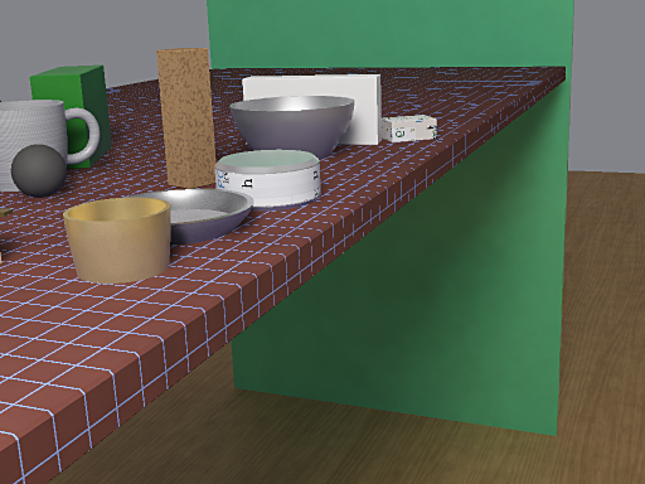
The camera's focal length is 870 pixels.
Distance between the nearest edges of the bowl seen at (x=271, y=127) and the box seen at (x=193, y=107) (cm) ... 7.2 cm
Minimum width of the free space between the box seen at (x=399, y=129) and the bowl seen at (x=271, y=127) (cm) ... 6.4 cm
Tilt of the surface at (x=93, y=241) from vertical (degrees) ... 5°
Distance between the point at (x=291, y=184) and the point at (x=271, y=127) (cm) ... 18.1 cm
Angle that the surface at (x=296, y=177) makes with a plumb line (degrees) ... 1°
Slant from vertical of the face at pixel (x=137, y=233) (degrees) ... 5°
